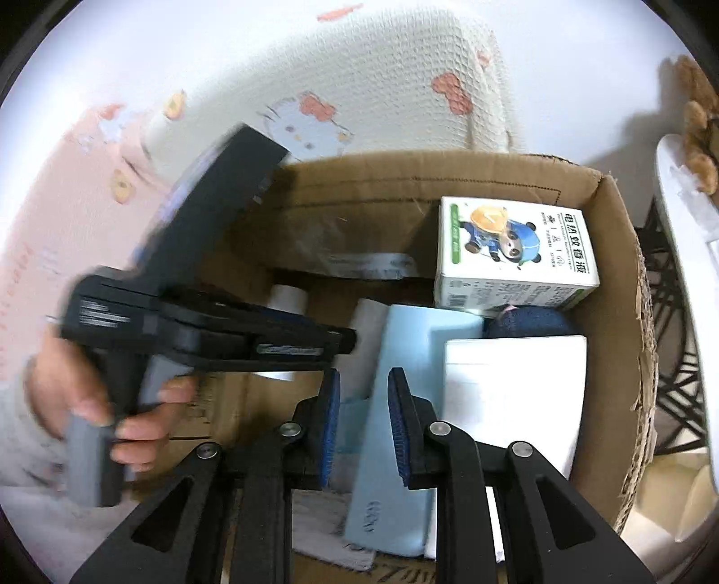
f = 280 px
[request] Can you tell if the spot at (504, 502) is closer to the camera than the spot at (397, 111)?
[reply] Yes.
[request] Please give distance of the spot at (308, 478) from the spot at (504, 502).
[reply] Roughly 2.2 inches.
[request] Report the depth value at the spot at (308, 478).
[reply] Roughly 2.5 inches.
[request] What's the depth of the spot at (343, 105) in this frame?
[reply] Roughly 12.7 inches.
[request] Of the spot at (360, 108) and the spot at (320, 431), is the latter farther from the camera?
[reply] No.
